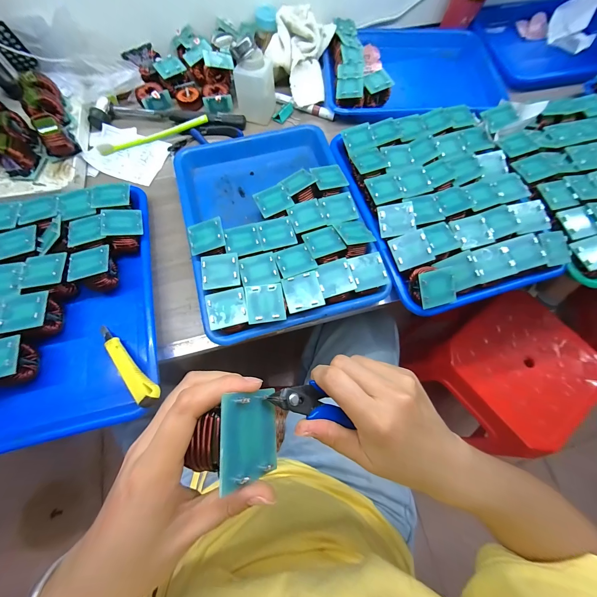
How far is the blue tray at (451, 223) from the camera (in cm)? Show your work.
Opposite edges: (410, 115), (494, 296)
True size ≈ 29.6 cm
Size in the image = sqrt((494 - 410)^2 + (296 - 115)^2) = 200 px
Focal length ≈ 260 px
Depth = focal length * true size / size in the image = 260 * 29.6 / 200 = 38.5 cm
